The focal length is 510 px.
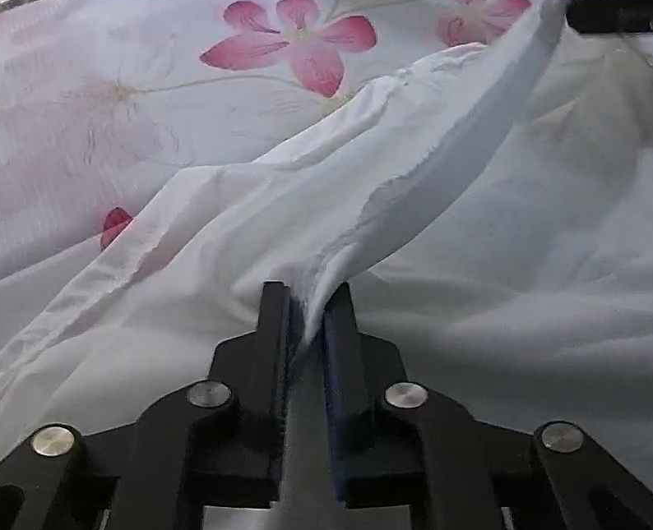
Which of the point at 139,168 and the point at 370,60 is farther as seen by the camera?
the point at 370,60

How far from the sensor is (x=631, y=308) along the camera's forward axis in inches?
6.73

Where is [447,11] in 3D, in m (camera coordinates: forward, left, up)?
(0.288, -0.080, 0.158)

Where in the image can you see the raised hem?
(465, 159)

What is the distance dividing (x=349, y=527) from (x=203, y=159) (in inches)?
6.36

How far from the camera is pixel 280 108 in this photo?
0.778ft

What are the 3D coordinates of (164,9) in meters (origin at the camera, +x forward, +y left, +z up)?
(0.280, 0.103, 0.158)

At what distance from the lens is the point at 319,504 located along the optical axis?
0.453 ft

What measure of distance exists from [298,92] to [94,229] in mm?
121

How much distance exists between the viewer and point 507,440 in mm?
84

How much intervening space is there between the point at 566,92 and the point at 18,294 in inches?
11.36

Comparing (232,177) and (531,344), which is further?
(232,177)

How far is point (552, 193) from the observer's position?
21.8cm

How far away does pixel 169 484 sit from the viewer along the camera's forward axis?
6.7 centimetres

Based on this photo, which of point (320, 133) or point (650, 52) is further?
point (650, 52)

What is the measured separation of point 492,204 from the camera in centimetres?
20.8

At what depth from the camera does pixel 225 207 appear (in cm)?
19.6

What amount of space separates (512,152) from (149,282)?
0.17 metres
